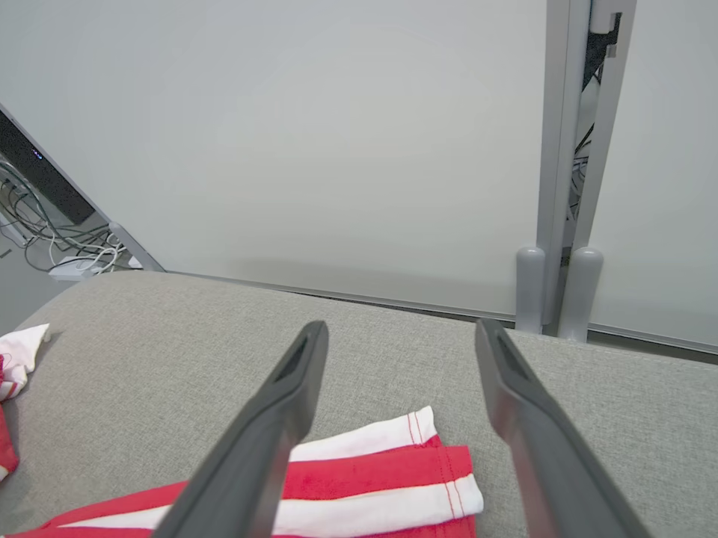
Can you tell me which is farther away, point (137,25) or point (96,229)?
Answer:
Point (96,229)
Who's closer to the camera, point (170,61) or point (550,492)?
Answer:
Point (550,492)
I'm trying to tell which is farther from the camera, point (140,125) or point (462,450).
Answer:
Point (140,125)
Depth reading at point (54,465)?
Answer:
Roughly 29.5 cm
